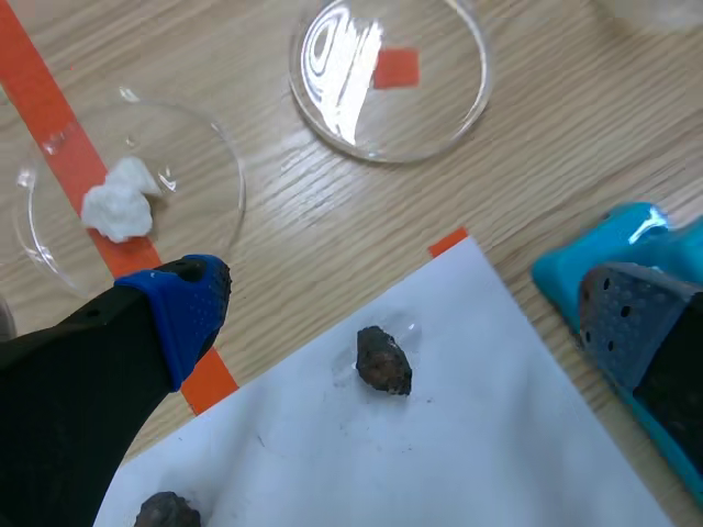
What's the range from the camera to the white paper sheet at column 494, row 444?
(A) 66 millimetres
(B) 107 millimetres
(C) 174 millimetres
(C) 174 millimetres

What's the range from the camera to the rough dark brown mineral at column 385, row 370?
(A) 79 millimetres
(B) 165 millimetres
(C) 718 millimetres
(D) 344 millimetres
(B) 165 millimetres

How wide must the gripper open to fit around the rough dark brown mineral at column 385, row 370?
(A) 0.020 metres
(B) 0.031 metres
(A) 0.020 metres

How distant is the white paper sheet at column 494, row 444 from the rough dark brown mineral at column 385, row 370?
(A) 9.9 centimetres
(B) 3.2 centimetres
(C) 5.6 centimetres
(C) 5.6 centimetres

